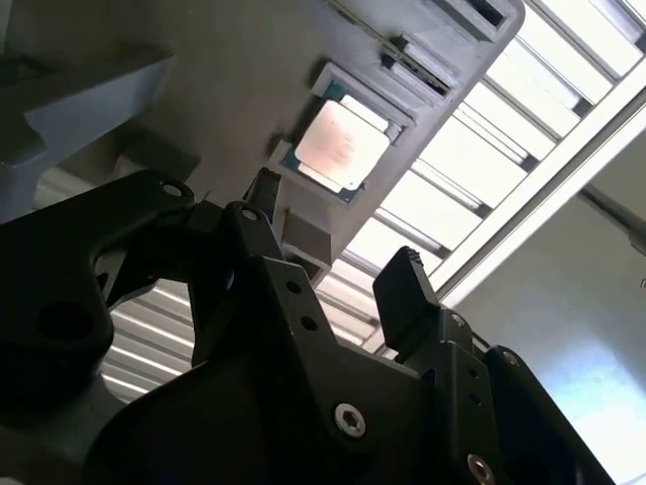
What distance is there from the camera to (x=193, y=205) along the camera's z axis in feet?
0.352

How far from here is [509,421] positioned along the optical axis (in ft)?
0.318

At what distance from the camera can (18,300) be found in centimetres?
5.9

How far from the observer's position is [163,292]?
0.984 ft

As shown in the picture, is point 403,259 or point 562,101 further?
point 562,101

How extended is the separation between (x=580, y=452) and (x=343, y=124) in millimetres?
172

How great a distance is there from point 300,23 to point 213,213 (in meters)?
0.137

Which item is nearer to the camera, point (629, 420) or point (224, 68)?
point (224, 68)

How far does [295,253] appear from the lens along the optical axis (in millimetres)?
229

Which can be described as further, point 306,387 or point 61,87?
point 61,87

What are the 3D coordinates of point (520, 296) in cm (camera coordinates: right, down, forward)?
(38.6, 10.7, 77.5)

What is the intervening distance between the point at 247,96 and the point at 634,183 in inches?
21.26

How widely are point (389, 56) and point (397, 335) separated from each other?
0.150 m

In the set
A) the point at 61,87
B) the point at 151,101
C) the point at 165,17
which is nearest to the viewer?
the point at 61,87

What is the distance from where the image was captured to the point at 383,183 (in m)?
0.244

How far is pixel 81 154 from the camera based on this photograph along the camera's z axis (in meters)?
0.237

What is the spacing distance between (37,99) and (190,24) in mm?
112

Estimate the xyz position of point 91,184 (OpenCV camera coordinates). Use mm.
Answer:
(-147, -37, 252)

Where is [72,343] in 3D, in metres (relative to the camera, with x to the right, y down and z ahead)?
(-0.036, 0.015, 0.058)

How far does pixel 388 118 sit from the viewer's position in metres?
0.216

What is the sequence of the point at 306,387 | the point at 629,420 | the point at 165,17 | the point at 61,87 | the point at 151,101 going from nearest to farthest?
1. the point at 306,387
2. the point at 61,87
3. the point at 165,17
4. the point at 151,101
5. the point at 629,420

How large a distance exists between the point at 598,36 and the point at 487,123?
0.068m

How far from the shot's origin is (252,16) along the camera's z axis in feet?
0.650
